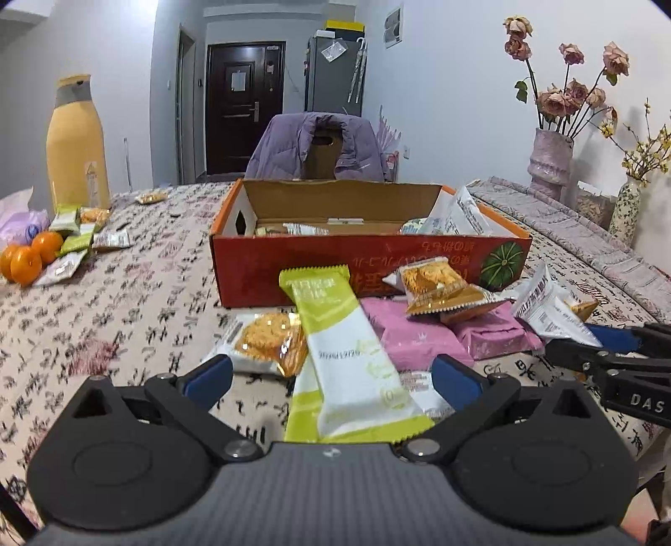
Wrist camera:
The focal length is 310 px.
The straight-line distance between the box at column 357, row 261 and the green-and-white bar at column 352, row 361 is 12 centimeters.
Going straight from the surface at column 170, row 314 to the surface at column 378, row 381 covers 20 centimeters.
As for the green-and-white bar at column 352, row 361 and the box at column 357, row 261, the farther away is the box.
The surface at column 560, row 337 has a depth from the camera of 17 centimeters.
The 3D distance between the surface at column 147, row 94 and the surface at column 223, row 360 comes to 288 centimeters.
